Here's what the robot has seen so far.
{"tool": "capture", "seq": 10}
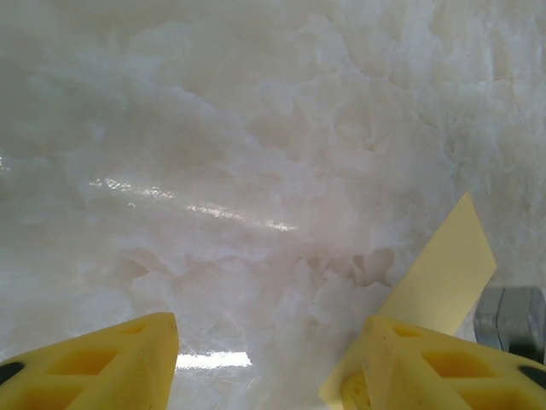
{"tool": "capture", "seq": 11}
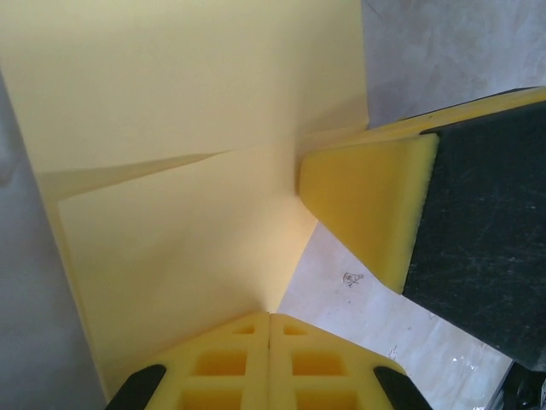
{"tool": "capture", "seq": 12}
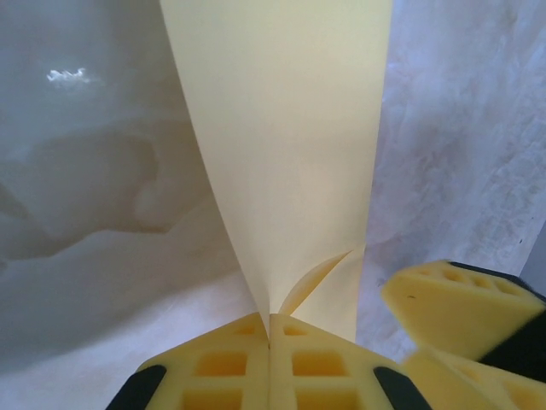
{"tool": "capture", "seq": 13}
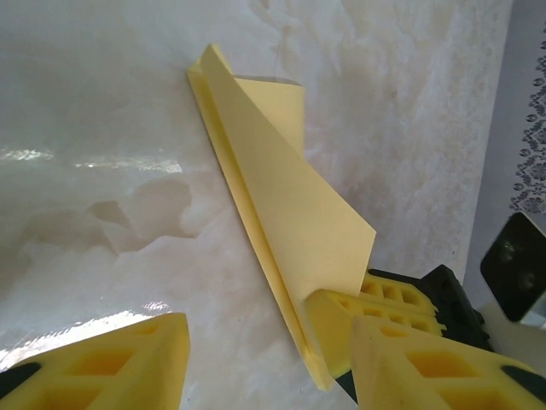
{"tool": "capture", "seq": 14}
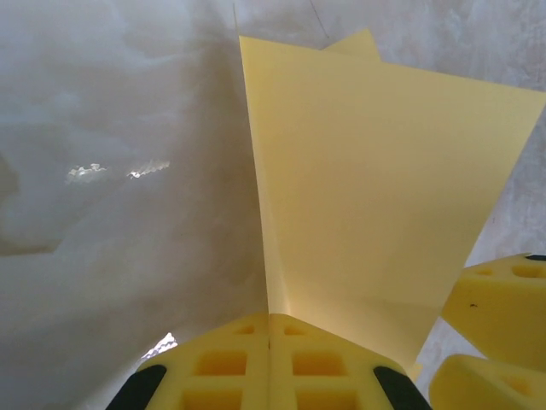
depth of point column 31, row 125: 7.3 cm
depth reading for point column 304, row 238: 11.5 cm
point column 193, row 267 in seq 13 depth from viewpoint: 14.9 cm
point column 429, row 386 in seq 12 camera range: 8.2 cm
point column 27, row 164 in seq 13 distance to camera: 9.7 cm
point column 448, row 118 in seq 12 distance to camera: 16.9 cm
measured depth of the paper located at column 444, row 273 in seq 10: 26.2 cm
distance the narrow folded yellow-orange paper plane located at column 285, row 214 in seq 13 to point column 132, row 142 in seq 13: 6.9 cm
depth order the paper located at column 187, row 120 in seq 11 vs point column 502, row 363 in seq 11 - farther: point column 502, row 363 in seq 11
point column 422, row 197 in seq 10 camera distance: 23.3 cm
